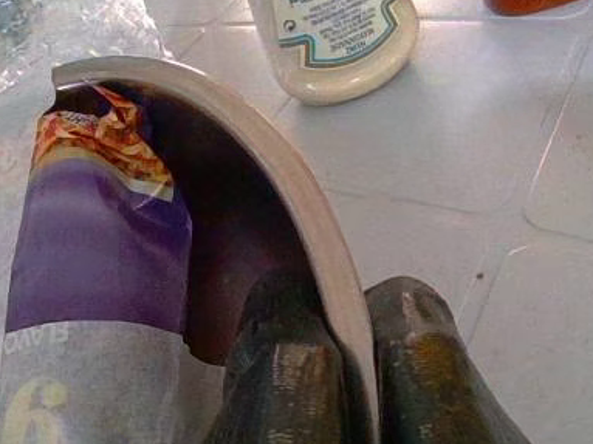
Question: ok so pixel (146, 409) and pixel (263, 23), which one is further away from the camera in this shot
Format: JSON
Answer: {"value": "pixel (263, 23)"}

Question: ok so pixel (559, 147) and pixel (446, 36), which one is further away from the camera in this shot
Format: JSON
Answer: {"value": "pixel (446, 36)"}

Question: ok so pixel (510, 296) and pixel (576, 3), which one is further away from the camera in this shot
Format: JSON
Answer: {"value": "pixel (576, 3)"}

Question: Please tell me the depth of pixel (27, 88) as seen from the camera. Give it in m. Format: JSON
Answer: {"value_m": 0.139}

Question: What's the as-the-crow-flies distance from pixel (27, 88) to pixel (576, 3) (m)? Format: JSON
Answer: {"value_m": 0.198}

